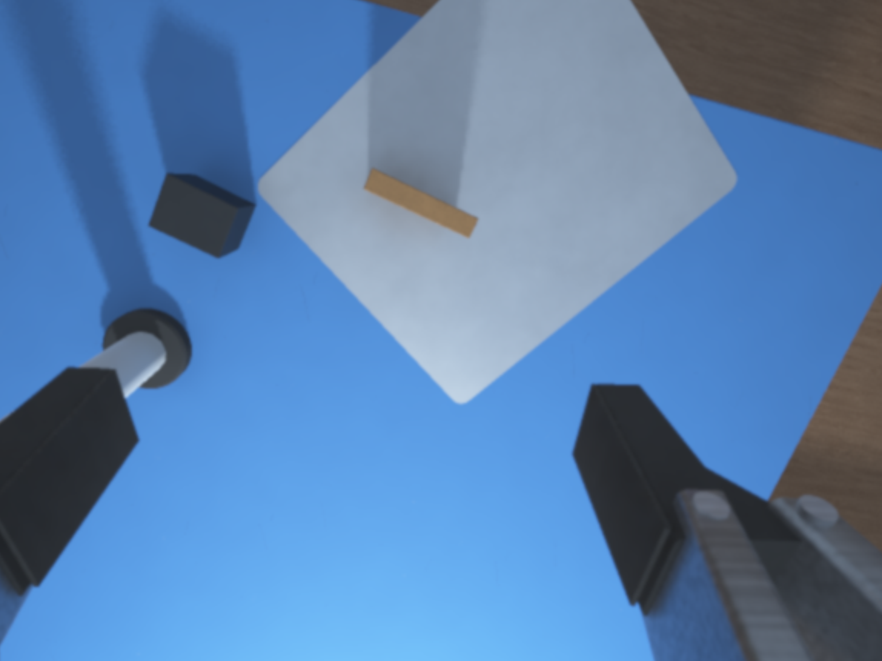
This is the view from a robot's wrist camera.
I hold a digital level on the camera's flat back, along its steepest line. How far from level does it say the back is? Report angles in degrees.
18 degrees

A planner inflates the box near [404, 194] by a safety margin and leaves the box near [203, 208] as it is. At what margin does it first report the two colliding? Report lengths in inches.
4.6 inches

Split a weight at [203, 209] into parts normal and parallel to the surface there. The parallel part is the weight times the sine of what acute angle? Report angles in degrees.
0 degrees

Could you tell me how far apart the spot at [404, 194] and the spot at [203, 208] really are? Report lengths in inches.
7.5 inches

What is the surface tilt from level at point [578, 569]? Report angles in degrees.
0 degrees

